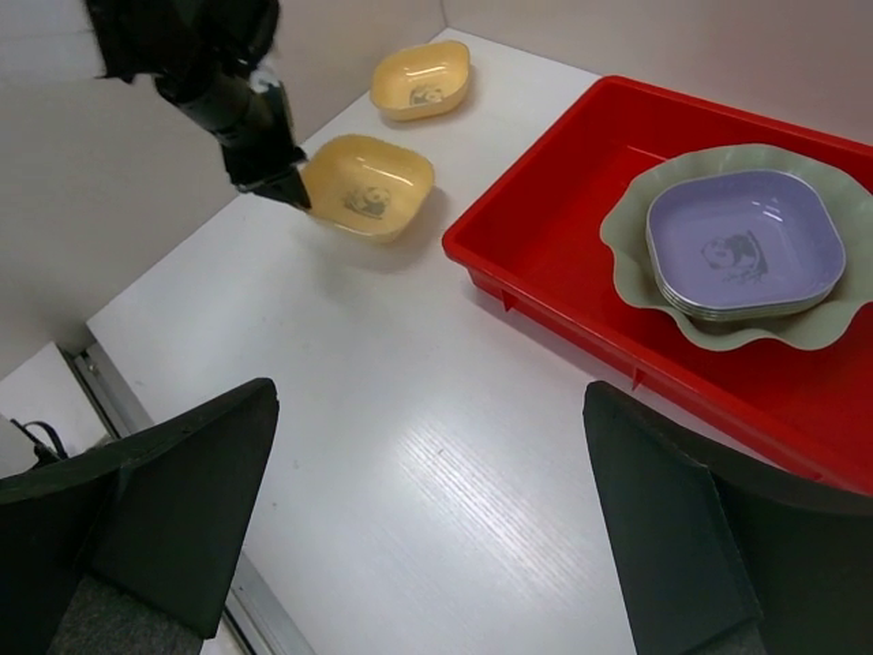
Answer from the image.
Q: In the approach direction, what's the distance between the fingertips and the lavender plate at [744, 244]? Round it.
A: Close to 11 in.
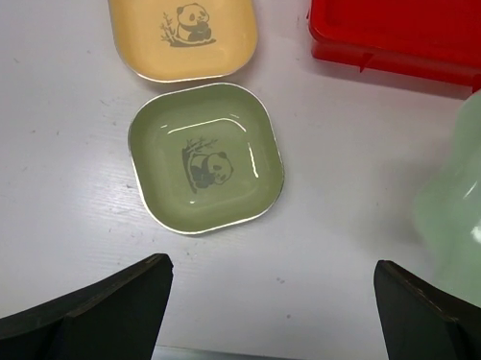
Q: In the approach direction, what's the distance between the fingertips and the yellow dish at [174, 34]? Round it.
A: Close to 13 in.
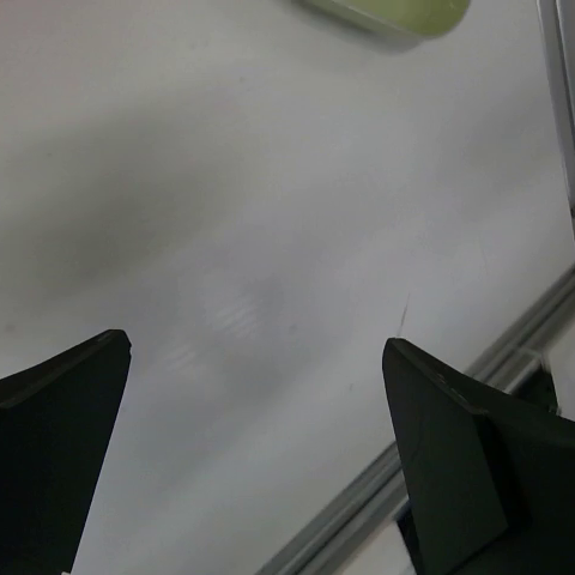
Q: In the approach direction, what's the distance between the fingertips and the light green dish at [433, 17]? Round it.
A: Close to 8 in.
